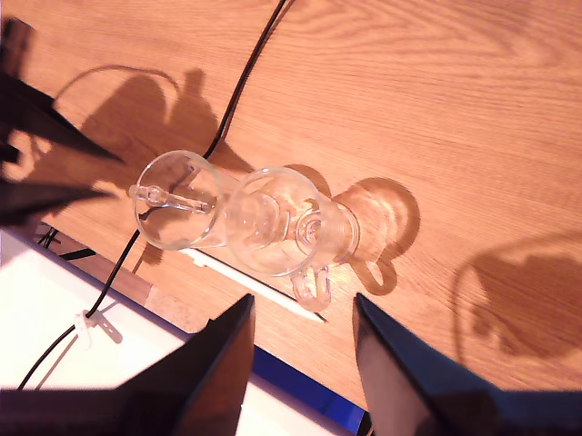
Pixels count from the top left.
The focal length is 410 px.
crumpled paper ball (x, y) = not visible
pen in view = Y
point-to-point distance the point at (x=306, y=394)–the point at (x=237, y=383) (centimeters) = 27
